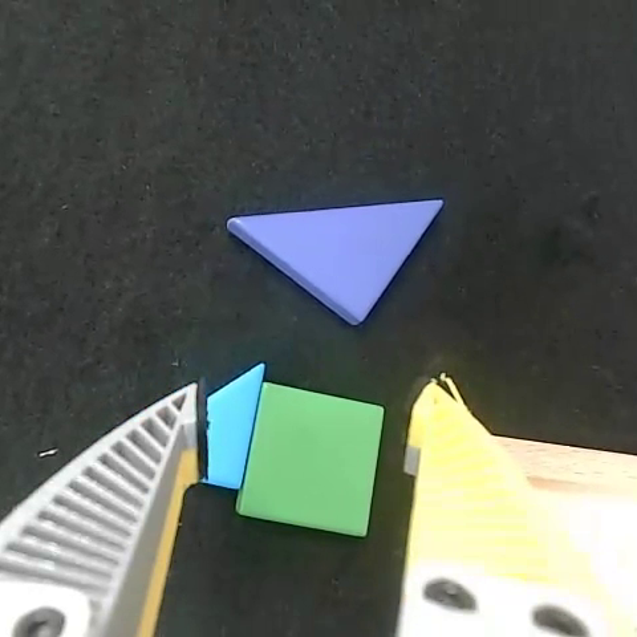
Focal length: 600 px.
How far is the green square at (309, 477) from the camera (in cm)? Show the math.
True size ~ 3.4 cm
Edges: (300, 525), (326, 396)
Apparent size = sqrt((326 - 300)**2 + (525 - 396)**2) = 132 px
Distance from the camera = focal length * true size / apparent size = 600 * 3.4 / 132 = 15.5 cm
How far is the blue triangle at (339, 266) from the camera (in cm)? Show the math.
True size ~ 3.2 cm
Edges: (334, 208), (344, 319)
Apparent size = sqrt((344 - 334)**2 + (319 - 208)**2) = 111 px
Distance from the camera = focal length * true size / apparent size = 600 * 3.2 / 111 = 17.3 cm
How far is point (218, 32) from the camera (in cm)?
18.6
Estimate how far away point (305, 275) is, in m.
0.169
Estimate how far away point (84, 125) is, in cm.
17.4
